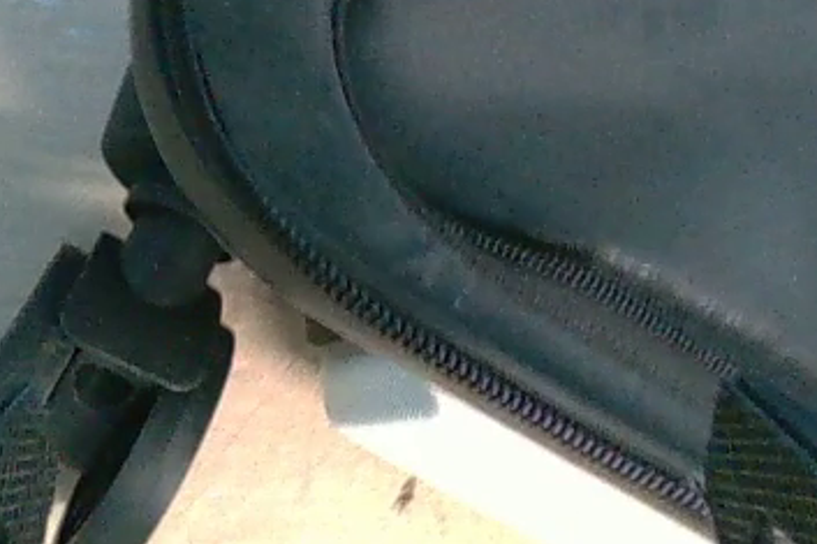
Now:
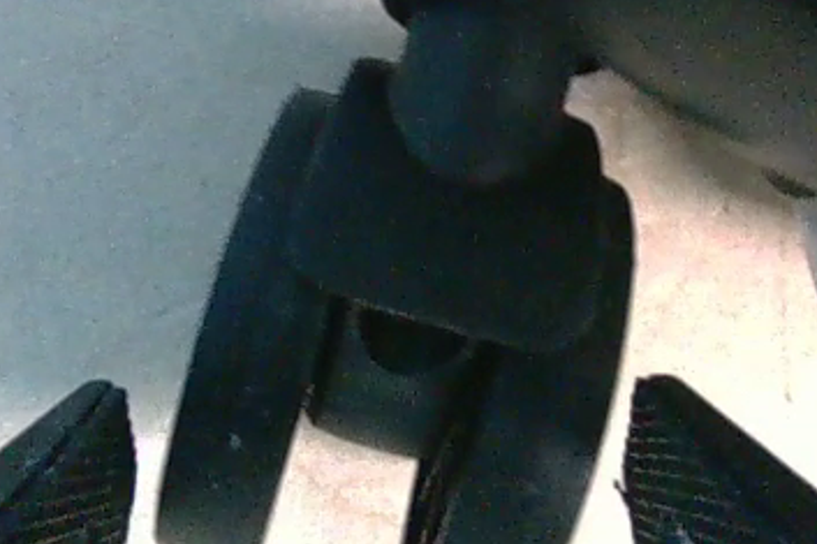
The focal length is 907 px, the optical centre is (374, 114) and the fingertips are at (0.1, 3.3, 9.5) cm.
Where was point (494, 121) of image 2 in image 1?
[172, 277]
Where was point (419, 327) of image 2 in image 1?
[115, 380]
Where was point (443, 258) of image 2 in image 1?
[139, 338]
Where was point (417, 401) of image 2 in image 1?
[97, 425]
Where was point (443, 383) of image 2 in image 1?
[114, 415]
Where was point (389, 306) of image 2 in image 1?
[111, 358]
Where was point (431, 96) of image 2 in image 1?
[144, 258]
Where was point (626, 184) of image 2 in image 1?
[234, 334]
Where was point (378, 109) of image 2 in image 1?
[112, 261]
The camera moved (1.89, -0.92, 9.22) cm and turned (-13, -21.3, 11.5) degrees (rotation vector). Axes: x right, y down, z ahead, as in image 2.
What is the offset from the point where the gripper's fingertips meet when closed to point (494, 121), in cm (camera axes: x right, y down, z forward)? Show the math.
Same point in image 1: (172, 277)
Lens distortion: small
Without the rotation = (172, 277) rotated by (13, 21.3, -11.5) degrees = (528, 70)
Disparity in y = 70 - 121 = -51 px
Pixels from centre = 70 - 114 = -44 px
Depth = (focal length × move down - pixels from centre × move ahead) / disparity = (907 × (-0.92) - (-44) × 9.22) / (-51) = (-834.44 - (-405.68)) / (-51) = -428.76 / (-51) = 8.4 cm
Right of the camera = (x - centre x) × depth / focal length = (494 - 374) × 8.4 / 907 = 1.1 cm
Down from the camera = (y - centre y) × depth / focal length = (121 - 114) × 8.4 / 907 = 0.1 cm
Offset = (right, down, depth) - fingertips = (1.1, 0.1, 8.4) - (0.1, 3.3, 9.5) = (1.0, -3.2, -1.1) cm
Between the fingers? no
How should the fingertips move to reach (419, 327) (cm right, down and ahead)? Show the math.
Same point in image 1: (115, 380)
Lens distortion: small
Without the rotation = (115, 380) rotated by (13, 21.3, -11.5) degrees = (496, 172)
Disparity in y = 172 - 327 = -155 px
Pixels from centre = 172 - 114 = 58 px
Depth = (focal length × move down - pixels from centre × move ahead) / disparity = (907 × (-0.92) - 58 × 9.22) / (-155) = (-834.44 - 534.76) / (-155) = -1369.2 / (-155) = 8.8 cm
Right of the camera = (x - centre x) × depth / focal length = (419 - 374) × 8.8 / 907 = 0.4 cm
Down from the camera = (y - centre y) × depth / focal length = (327 - 114) × 8.8 / 907 = 2.1 cm
Offset = (right, down, depth) - fingertips = (0.4, 2.1, 8.8) - (0.1, 3.3, 9.5) = (0.3, -1.2, -0.7) cm
Between the fingers? maybe
